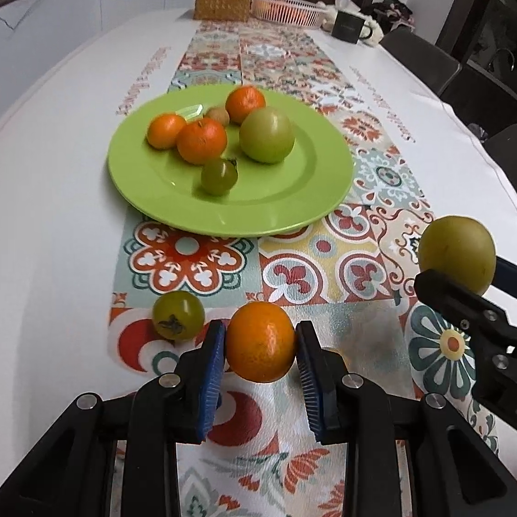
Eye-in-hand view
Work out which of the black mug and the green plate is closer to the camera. the green plate
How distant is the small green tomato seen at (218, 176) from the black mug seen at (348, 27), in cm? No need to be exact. around 77 centimetres
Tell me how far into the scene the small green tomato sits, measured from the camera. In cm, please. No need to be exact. around 19 centimetres
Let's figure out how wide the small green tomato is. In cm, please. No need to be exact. around 3 centimetres
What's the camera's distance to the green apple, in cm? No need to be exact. around 21 centimetres
